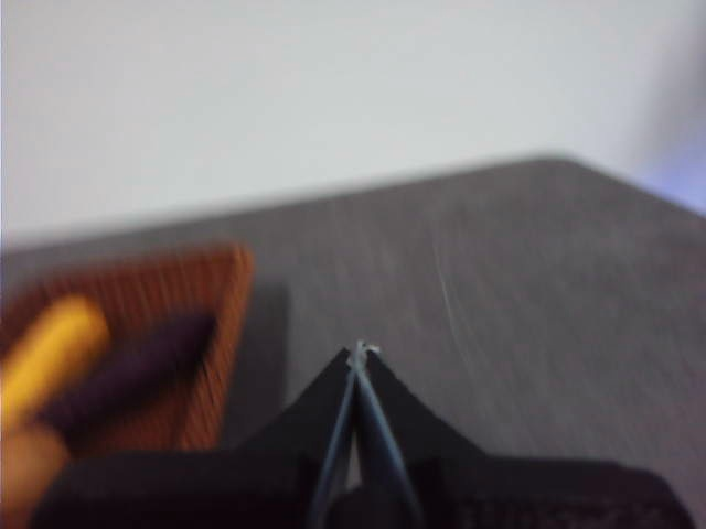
(1) Distance of pixel (182,117) from camera < 40 centimetres? Answer yes or no.
Solution: No
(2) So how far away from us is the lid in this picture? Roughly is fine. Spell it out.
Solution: Not found
(3) Locate the corn with one point.
Solution: (50,348)
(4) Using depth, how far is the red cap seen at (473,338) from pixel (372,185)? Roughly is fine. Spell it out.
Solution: Not found
(5) What's the camera's distance to pixel (419,247)? Roughly is fine. Spell it out.
Solution: Fifty-two centimetres
(6) Give the pixel coordinates of a dark purple eggplant.
Solution: (134,369)
